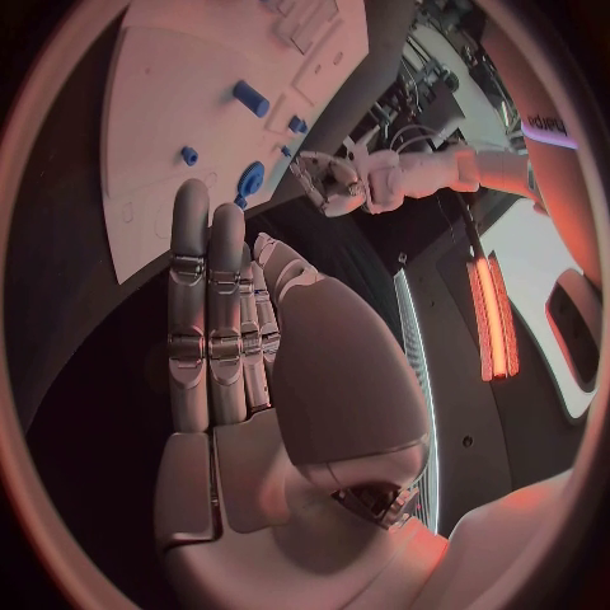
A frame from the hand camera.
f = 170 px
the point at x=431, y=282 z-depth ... 214.3 centimeters.
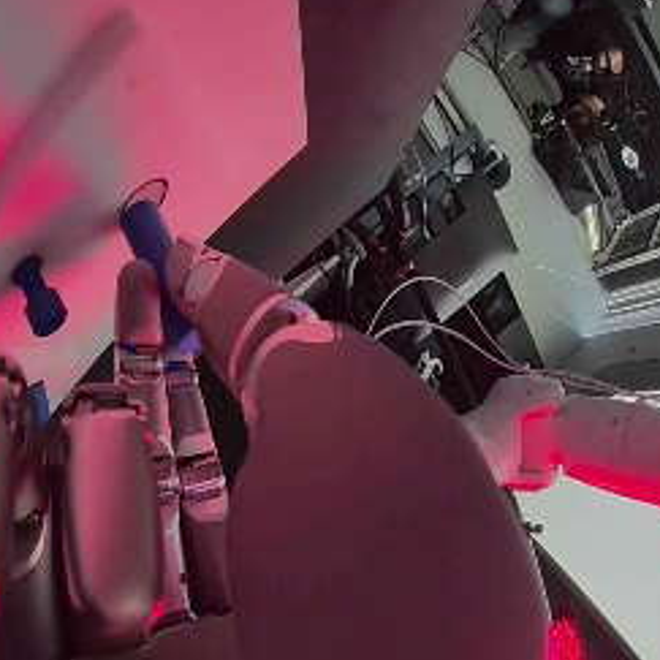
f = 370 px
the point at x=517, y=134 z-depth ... 275.0 centimeters.
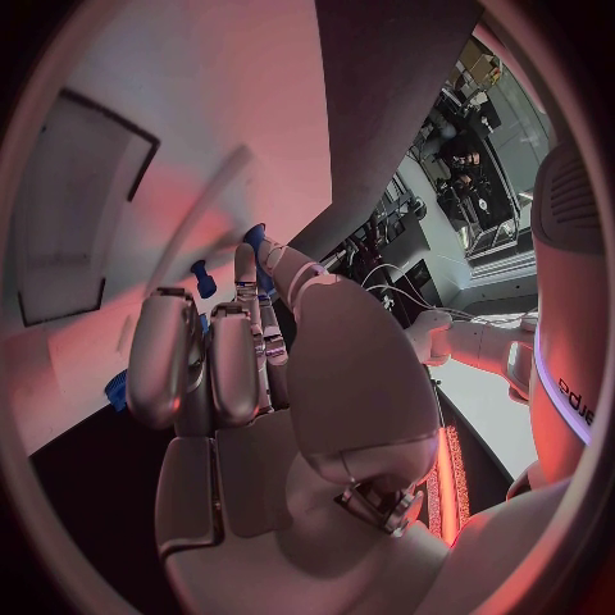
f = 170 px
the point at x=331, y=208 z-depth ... 23.8 centimeters.
